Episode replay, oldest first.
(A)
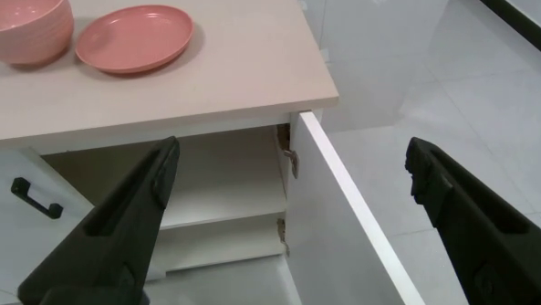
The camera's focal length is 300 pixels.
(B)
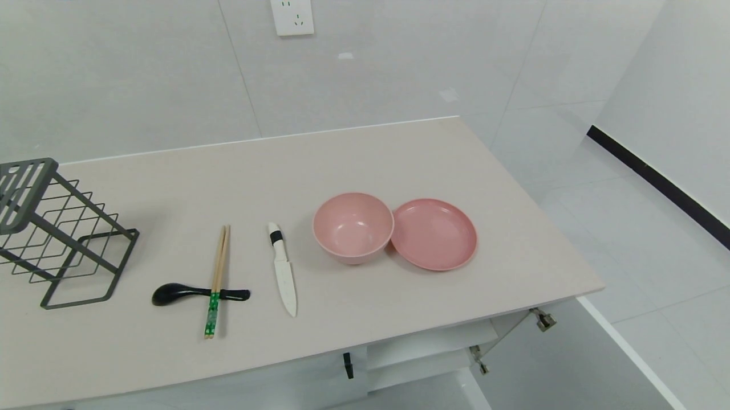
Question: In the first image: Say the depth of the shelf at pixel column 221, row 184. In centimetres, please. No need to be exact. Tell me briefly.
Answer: Somewhere near 70 cm.

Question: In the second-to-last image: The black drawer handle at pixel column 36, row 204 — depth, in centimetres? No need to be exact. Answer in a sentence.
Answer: It's roughly 45 cm from the lens.

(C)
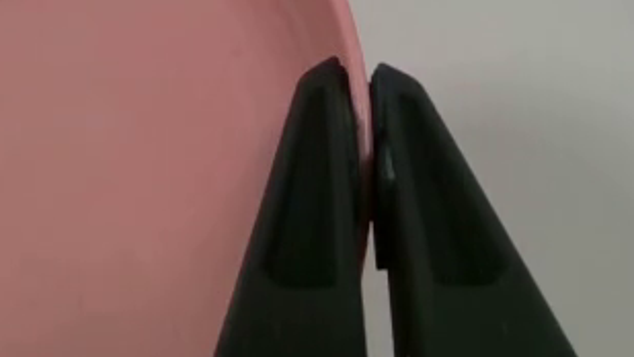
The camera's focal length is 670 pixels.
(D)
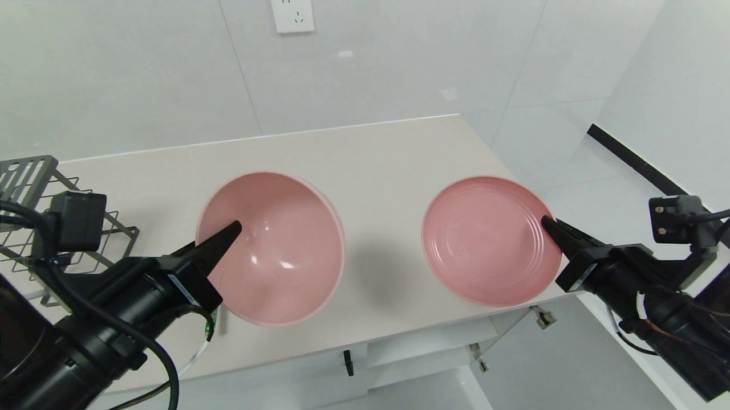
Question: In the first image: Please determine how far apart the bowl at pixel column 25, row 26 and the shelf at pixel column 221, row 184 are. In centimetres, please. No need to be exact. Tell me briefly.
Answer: Looks like 45 cm.

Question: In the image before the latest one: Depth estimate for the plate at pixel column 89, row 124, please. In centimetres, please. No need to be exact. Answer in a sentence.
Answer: It's 17 cm away.

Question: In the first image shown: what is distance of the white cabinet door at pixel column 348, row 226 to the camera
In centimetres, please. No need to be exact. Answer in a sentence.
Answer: I'd say 32 cm.

